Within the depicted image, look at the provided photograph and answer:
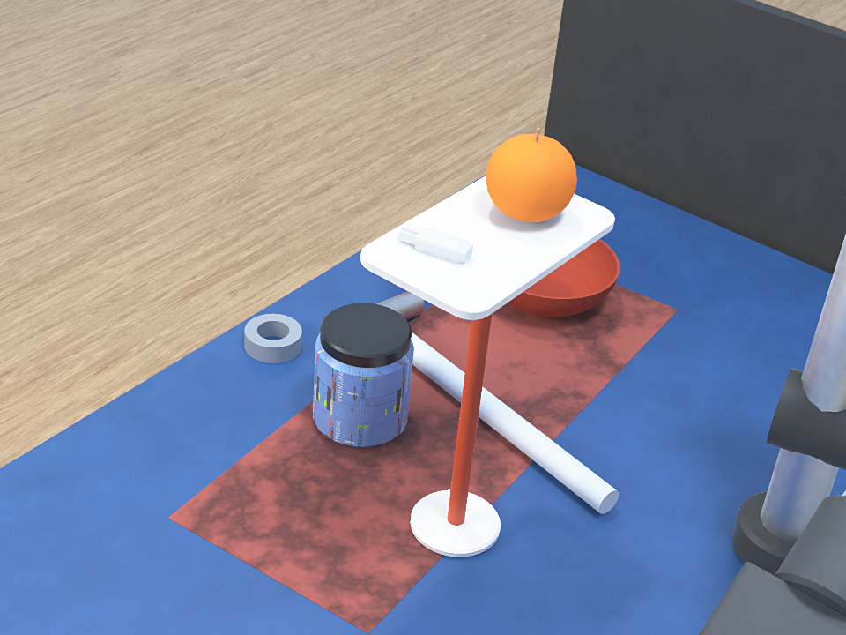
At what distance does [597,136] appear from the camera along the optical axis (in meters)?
1.76

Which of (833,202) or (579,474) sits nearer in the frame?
(579,474)

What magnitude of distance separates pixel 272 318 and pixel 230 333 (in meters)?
0.05

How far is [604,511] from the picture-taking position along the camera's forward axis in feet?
4.03

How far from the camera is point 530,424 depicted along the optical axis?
128.5 cm

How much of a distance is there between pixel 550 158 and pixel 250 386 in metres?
0.45

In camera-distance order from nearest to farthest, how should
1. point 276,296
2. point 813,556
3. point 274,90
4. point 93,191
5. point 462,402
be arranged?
1. point 813,556
2. point 462,402
3. point 276,296
4. point 93,191
5. point 274,90

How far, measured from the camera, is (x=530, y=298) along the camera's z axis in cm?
141.6

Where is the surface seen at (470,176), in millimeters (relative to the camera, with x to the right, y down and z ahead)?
(115, -343, 3426)

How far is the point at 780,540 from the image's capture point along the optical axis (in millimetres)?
1172

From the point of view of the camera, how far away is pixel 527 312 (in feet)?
4.83

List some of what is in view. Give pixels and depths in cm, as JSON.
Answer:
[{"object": "jar", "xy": [362, 375], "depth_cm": 122.2}, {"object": "hammer", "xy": [507, 418], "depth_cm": 129.0}]

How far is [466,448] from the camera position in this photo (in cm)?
114.3

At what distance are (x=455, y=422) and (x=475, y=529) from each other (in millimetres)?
151

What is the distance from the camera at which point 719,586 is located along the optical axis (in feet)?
3.84

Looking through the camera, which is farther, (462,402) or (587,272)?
(587,272)

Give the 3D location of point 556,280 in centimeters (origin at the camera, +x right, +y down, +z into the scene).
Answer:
(14.5, -4.0, 151.8)

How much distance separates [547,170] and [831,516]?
33.9 cm
